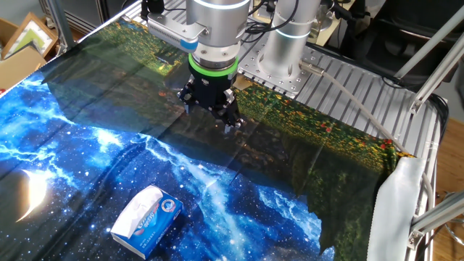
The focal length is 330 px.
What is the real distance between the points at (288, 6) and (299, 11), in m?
0.037
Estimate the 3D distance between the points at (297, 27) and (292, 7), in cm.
6.4
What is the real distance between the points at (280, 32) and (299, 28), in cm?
6.0
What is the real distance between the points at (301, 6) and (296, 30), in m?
0.076
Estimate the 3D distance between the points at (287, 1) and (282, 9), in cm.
3.2
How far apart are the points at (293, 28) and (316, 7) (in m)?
0.085
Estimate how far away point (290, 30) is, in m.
0.999
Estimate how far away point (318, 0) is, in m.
0.932
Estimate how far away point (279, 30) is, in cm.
102.0
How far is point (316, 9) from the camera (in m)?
0.962
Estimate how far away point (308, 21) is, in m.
0.978
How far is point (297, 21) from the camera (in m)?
0.970
